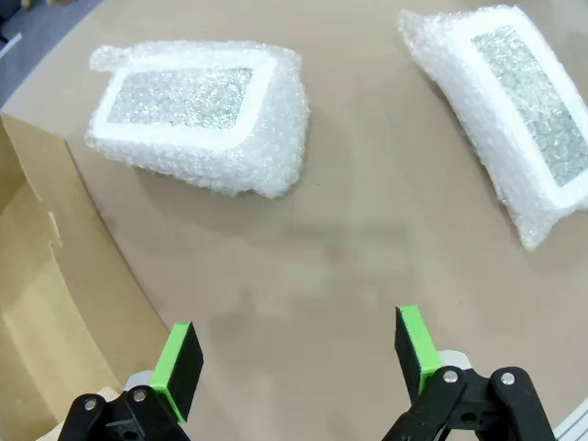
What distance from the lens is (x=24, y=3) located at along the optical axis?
61.53 inches

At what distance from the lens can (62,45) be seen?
0.31 metres

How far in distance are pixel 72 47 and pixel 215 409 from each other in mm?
386

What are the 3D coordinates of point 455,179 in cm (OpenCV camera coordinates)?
(11.4, -2.9, 23.7)

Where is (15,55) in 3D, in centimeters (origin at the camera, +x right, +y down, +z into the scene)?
(-174.9, -104.4, 159.9)

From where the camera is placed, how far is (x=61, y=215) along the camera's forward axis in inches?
8.74

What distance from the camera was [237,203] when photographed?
0.850 feet

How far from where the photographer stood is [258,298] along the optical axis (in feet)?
0.82

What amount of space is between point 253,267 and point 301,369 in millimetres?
81

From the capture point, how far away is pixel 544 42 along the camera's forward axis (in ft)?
0.60

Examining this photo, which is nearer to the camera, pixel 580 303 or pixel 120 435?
pixel 120 435

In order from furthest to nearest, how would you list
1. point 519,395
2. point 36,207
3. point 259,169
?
point 36,207 → point 259,169 → point 519,395

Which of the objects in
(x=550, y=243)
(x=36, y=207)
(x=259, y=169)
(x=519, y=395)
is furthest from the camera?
(x=36, y=207)

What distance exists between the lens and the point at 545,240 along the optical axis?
0.22 meters

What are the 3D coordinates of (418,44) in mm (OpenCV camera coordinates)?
(86, -121, 217)

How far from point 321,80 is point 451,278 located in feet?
0.57

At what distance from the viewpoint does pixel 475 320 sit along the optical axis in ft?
0.74

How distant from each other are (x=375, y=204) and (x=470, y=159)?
0.08 meters

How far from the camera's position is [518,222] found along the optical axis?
20.7 cm

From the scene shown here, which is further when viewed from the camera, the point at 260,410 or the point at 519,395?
the point at 260,410

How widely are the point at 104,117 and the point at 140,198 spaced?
0.246 ft

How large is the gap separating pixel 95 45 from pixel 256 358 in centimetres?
33.7

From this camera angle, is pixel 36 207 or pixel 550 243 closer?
pixel 550 243
